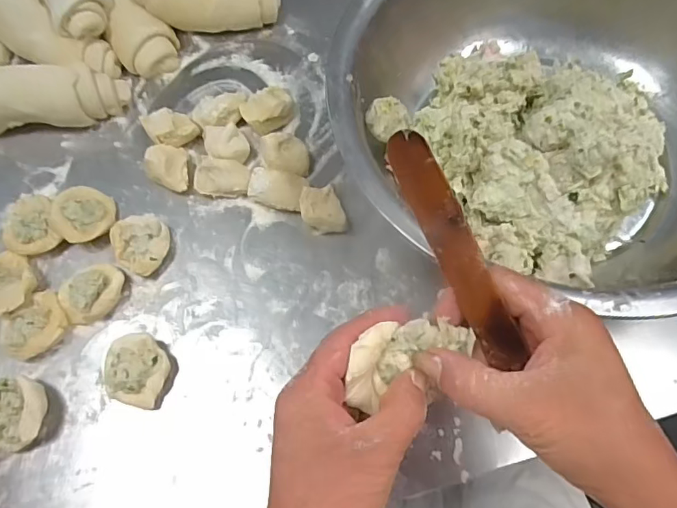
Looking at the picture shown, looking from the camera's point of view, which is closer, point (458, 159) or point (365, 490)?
point (365, 490)

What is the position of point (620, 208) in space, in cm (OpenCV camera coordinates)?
(23.2, -3.8, 41.5)

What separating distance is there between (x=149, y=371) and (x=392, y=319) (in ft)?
0.735

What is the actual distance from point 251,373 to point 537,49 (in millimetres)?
437

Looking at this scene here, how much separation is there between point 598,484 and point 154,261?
370mm

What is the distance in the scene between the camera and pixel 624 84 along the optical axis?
19.72 inches

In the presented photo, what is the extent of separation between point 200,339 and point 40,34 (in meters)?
0.354

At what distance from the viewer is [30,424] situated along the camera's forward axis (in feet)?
1.284

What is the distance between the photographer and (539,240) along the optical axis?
0.429 meters

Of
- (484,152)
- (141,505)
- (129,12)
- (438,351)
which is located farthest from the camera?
(129,12)

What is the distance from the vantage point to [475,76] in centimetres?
47.3

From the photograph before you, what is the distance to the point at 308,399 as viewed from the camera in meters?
0.263

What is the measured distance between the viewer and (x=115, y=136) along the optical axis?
51.0 cm

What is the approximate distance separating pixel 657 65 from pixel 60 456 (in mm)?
641

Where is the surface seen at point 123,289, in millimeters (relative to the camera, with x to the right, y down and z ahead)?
(-191, 31, 449)

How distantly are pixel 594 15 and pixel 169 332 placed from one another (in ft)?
1.668

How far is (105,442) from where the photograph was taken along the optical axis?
1.348 ft

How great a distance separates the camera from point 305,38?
0.556 metres

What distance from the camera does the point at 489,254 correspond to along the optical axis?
0.417 m

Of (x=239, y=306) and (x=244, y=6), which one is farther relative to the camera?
(x=244, y=6)

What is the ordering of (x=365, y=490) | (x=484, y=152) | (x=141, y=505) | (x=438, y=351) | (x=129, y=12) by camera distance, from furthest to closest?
(x=129, y=12)
(x=484, y=152)
(x=141, y=505)
(x=438, y=351)
(x=365, y=490)

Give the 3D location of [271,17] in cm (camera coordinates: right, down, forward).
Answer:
(-7.2, -25.7, 55.0)

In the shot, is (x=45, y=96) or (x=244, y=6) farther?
(x=244, y=6)
